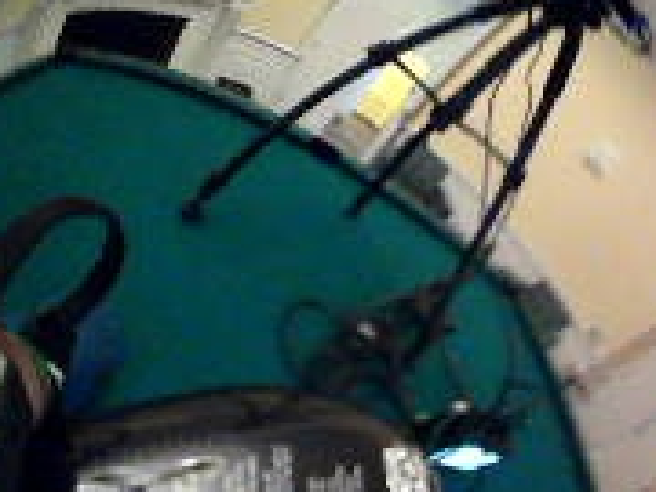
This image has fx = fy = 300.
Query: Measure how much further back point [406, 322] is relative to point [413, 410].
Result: Estimated 135mm.
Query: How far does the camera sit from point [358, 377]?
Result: That's 407mm.
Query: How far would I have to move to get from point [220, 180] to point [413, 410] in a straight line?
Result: I get 457mm.
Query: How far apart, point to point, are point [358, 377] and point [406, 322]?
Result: The distance is about 169mm.
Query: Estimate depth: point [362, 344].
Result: I'd estimate 443mm.
